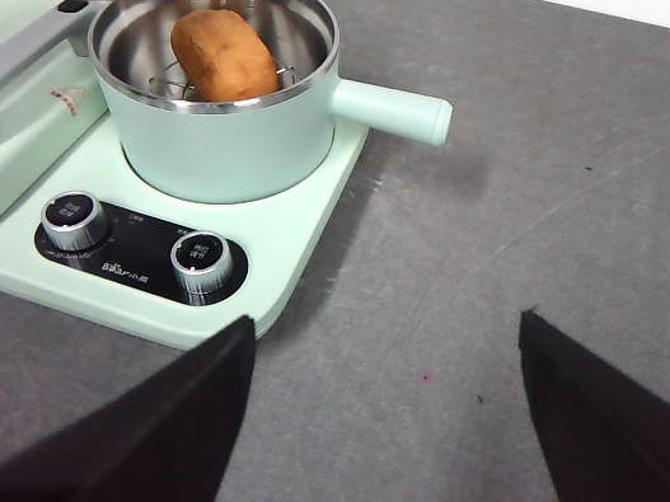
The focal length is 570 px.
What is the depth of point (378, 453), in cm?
34.5
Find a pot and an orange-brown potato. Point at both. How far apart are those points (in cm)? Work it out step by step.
Pot: at (247, 149), depth ≈ 35.7 cm
Orange-brown potato: at (228, 62), depth ≈ 36.6 cm
Offset across the image ≈ 5.8 cm
Depth offset = 36.6 - 35.7 = 0.9 cm
Distance = √(offset across the image² + depth offset²) = √(5.8² + 0.9²) = 5.9 cm
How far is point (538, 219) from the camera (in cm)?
48.0
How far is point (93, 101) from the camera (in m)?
0.416
